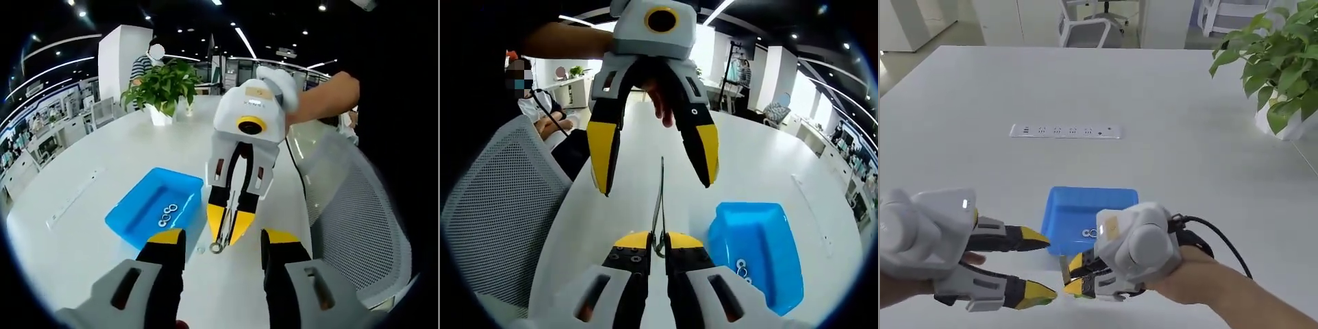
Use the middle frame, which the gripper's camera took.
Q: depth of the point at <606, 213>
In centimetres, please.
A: Approximately 19.8 cm
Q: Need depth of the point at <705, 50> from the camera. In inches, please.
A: Approximately 108.2 in
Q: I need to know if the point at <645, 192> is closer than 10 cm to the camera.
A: No
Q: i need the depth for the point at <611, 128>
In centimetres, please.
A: Approximately 9.0 cm
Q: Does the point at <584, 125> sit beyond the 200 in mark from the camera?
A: No
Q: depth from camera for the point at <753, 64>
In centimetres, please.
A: Approximately 259.7 cm
